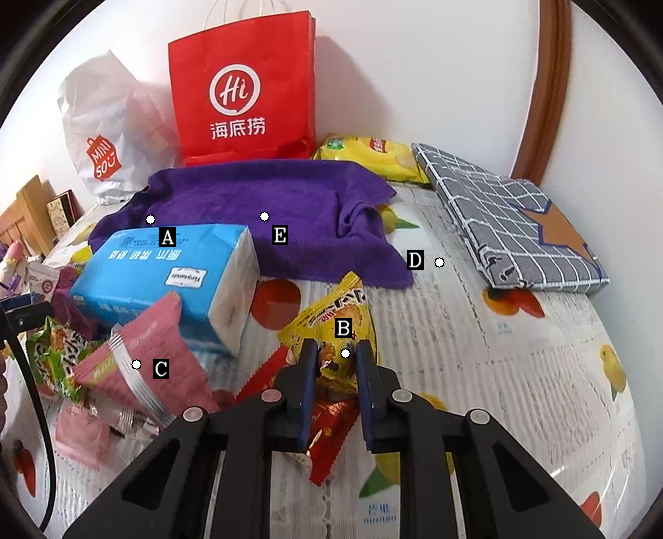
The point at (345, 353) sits 114 millimeters from the camera.
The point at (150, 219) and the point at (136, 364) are 281 millimeters apart.
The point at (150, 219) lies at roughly 276 millimeters from the camera.
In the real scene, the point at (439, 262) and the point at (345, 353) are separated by 167 millimeters, point to point.
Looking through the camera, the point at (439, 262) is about 239 millimeters away.
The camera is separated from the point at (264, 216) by 285 millimeters.
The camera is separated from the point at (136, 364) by 86 millimeters.
